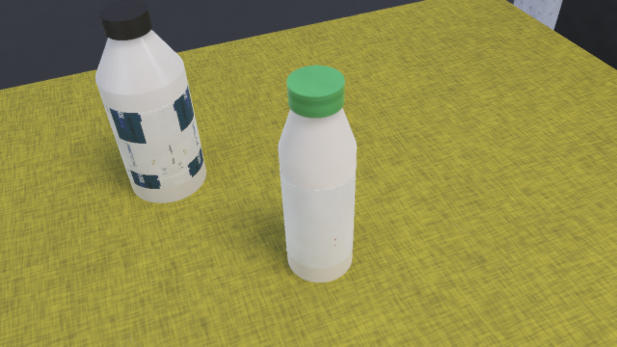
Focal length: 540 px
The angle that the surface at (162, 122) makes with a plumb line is 0°.
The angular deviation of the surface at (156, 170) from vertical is 0°.
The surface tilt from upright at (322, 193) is 1°.
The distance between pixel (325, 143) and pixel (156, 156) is 15 cm.
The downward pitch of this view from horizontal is 42°.
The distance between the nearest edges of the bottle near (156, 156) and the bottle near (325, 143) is 10 cm.
